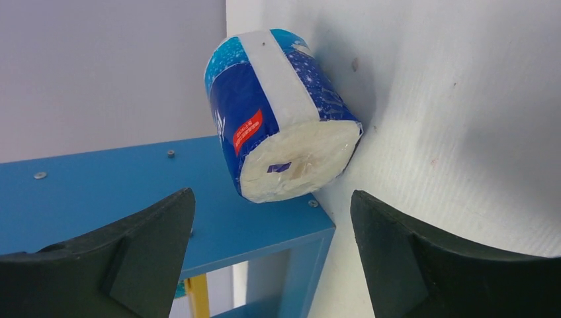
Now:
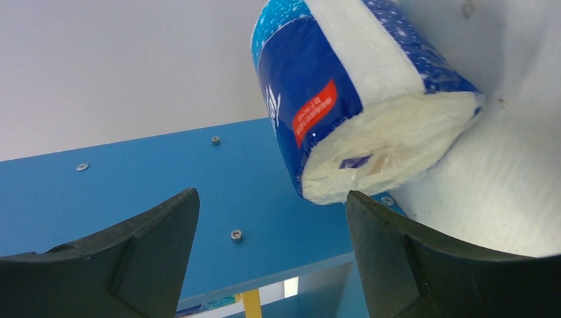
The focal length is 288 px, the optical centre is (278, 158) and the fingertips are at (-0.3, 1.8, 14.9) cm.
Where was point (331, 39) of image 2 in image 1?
[261, 80]
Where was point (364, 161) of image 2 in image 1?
[285, 167]
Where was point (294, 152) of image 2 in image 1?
[234, 160]
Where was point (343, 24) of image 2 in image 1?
[270, 70]
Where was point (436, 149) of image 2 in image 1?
[337, 159]
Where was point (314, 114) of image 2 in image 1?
[247, 132]
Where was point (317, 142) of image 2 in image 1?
[249, 152]
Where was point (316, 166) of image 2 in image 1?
[250, 170]
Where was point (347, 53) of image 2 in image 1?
[271, 91]
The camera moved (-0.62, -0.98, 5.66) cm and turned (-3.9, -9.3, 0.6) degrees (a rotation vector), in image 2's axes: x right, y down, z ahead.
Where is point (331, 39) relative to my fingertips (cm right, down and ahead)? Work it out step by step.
Match in image 1: (261, 80)
Lens distortion: small
Corrected for the turn = (261, 80) rotated by (3.9, 9.3, -0.6) degrees = (307, 58)
Disparity in x = 307 − 331 = -24 px
Pixels from centre = 307 − 278 = 29 px
Depth = (focal length × move right − pixels from centre × move ahead) / disparity = (288 × (-0.62) − 29 × 5.66) / (-24) = (-178.56 − 164.14) / (-24) = -342.7 / (-24) = 14.3 cm
Right of the camera = (x − centre x) × depth / focal length = (331 − 278) × 14.3 / 288 = 2.6 cm
Down from the camera = (y − centre y) × depth / focal length = (39 − 158) × 14.3 / 288 = -5.9 cm
Offset = (right, down, depth) − fingertips = (2.6, -5.9, 14.3) − (-0.3, 1.8, 14.9) = (2.9, -7.7, -0.6) cm
Between the fingers? no
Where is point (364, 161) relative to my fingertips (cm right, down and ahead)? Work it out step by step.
Match in image 1: (285, 167)
Lens distortion: small
Corrected for the turn = (285, 167) rotated by (3.9, 9.3, -0.6) degrees = (332, 147)
Disparity in x = 332 − 364 = -32 px
Pixels from centre = 332 − 278 = 54 px
Depth = (focal length × move right − pixels from centre × move ahead) / disparity = (288 × (-0.62) − 54 × 5.66) / (-32) = (-178.56 − 305.64) / (-32) = -484.2 / (-32) = 15.1 cm
Right of the camera = (x − centre x) × depth / focal length = (364 − 278) × 15.1 / 288 = 4.5 cm
Down from the camera = (y − centre y) × depth / focal length = (161 − 158) × 15.1 / 288 = 0.2 cm
Offset = (right, down, depth) − fingertips = (4.5, 0.2, 15.1) − (-0.3, 1.8, 14.9) = (4.8, -1.6, 0.2) cm
Between the fingers? maybe
